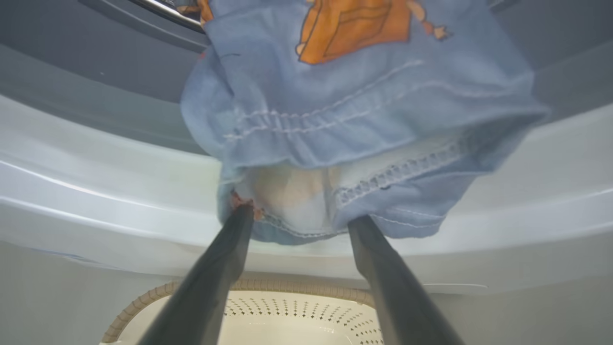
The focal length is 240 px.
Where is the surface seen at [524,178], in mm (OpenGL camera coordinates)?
(90, -4, -92)

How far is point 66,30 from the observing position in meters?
0.08

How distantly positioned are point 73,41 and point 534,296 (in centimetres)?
53.9

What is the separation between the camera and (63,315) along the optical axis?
1.018 feet

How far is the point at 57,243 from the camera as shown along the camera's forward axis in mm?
180

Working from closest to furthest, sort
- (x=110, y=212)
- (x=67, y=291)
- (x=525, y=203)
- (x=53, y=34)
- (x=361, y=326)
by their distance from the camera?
(x=53, y=34), (x=525, y=203), (x=110, y=212), (x=361, y=326), (x=67, y=291)

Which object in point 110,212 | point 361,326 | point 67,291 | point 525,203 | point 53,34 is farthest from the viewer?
point 67,291

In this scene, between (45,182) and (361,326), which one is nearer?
(45,182)

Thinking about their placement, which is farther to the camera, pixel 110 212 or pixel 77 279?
pixel 77 279

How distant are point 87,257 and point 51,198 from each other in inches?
5.91

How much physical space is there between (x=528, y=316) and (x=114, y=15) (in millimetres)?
531

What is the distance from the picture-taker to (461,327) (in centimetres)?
30.3

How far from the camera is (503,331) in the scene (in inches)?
11.82

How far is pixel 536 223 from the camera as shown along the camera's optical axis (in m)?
0.11

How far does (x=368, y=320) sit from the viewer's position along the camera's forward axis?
0.22 metres

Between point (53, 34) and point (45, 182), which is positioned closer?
point (53, 34)

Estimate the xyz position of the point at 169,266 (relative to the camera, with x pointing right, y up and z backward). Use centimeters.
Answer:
(-13.1, -9.6, -22.2)

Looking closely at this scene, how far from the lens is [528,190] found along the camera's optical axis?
0.320ft

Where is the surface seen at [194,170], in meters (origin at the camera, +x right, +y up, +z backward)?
(-0.053, -0.002, -0.111)

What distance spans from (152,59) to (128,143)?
0.04 m

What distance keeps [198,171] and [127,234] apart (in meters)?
0.08

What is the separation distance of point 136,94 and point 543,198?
172 mm

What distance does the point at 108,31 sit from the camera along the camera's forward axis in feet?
0.31
